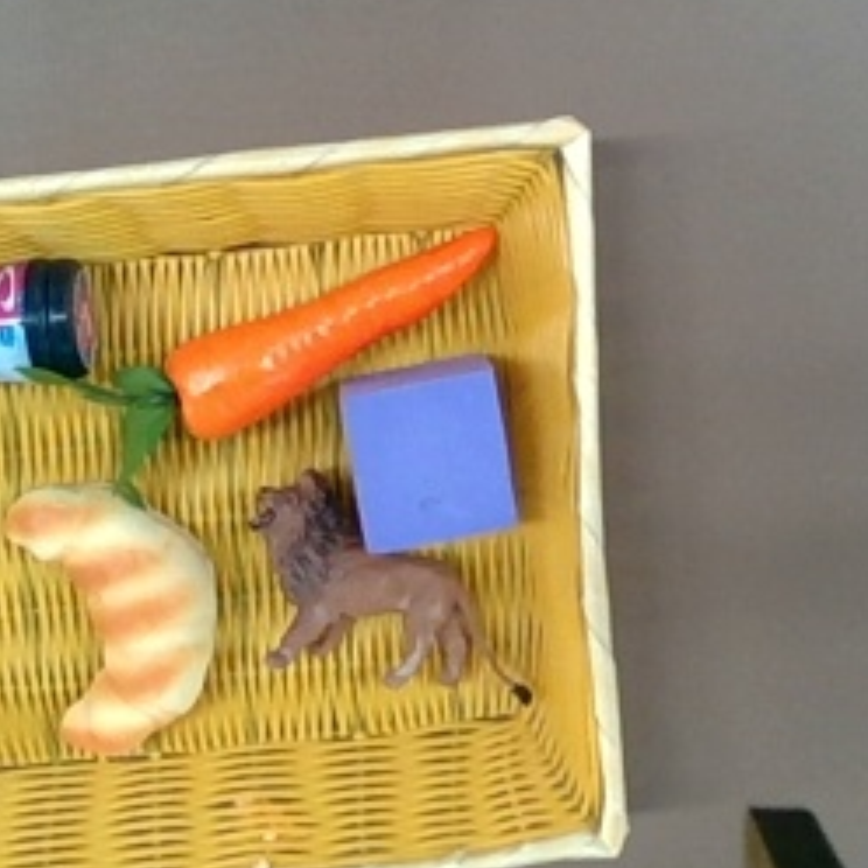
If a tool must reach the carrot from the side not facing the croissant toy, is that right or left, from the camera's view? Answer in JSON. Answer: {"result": "right"}
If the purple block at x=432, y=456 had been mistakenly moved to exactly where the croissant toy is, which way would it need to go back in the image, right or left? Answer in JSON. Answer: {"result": "right"}
